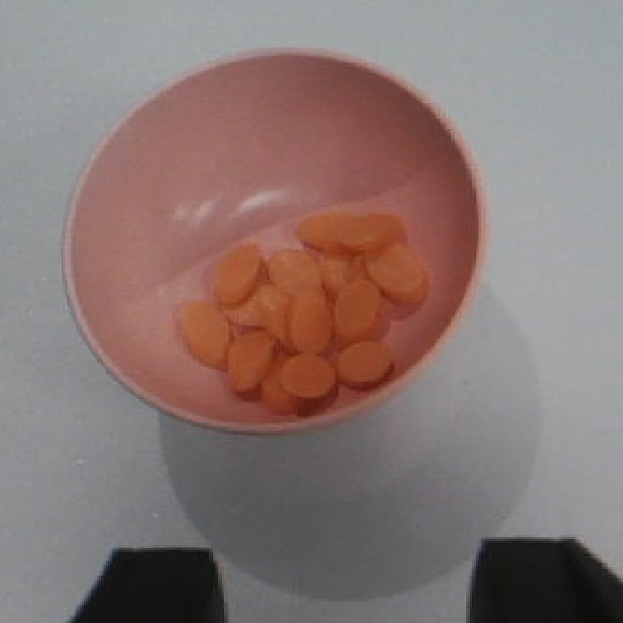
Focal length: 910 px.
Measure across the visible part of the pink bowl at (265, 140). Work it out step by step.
Actual span ≈ 14.0 cm
Edge pixels: (63, 265), (484, 218)
Span in pixels = √((484 - 63)² + (265 - 218)²) = 424 px
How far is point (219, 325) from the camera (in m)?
0.332
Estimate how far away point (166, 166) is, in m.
0.331
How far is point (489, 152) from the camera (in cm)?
36.2
